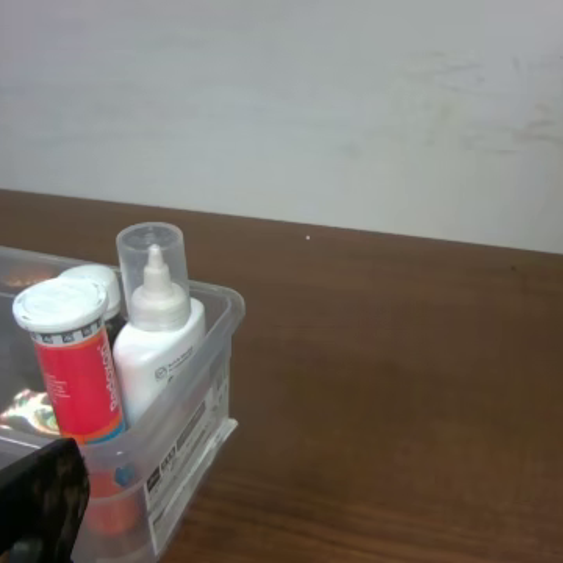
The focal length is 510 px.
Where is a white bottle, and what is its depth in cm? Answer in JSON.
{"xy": [163, 333], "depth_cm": 25.5}
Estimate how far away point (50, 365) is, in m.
0.210
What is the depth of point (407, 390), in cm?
37.8
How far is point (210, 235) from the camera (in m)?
0.599
